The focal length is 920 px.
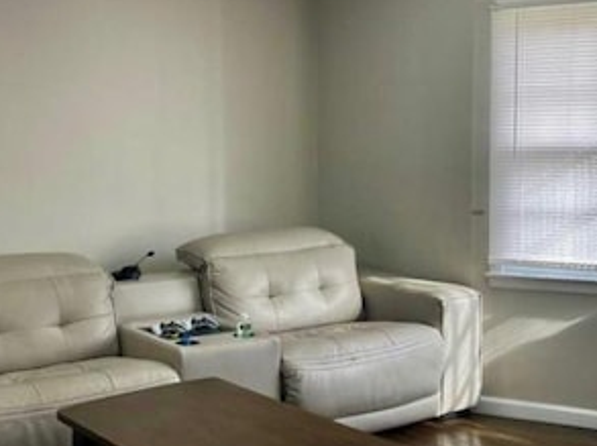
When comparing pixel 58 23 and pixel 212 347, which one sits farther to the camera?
pixel 58 23

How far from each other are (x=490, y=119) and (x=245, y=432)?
240cm

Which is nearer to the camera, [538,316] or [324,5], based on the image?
[538,316]

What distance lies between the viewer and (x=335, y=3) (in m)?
5.30

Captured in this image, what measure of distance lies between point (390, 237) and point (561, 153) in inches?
41.8

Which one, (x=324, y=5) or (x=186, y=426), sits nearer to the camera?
(x=186, y=426)

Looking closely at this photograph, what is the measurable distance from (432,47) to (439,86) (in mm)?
201

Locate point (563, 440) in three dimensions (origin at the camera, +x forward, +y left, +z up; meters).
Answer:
(4.22, -1.18, -0.98)

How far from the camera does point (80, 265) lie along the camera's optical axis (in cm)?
410

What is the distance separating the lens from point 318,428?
2.84 m

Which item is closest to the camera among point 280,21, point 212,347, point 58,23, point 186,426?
point 186,426

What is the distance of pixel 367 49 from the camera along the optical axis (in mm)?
5130

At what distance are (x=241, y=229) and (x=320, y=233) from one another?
0.51m

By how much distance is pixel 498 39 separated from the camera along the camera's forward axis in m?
4.57

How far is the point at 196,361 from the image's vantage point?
3.64 meters

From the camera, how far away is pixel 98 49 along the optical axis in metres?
4.59

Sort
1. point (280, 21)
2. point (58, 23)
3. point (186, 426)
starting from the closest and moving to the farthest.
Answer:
point (186, 426) < point (58, 23) < point (280, 21)

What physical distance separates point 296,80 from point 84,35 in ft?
4.44

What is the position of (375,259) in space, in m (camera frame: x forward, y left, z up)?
(5.22, -0.43, -0.21)

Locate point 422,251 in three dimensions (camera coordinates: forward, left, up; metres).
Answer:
(4.93, -0.65, -0.15)

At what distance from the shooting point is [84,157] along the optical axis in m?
4.58

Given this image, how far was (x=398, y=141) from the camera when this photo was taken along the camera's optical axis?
500 centimetres

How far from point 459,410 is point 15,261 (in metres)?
2.25
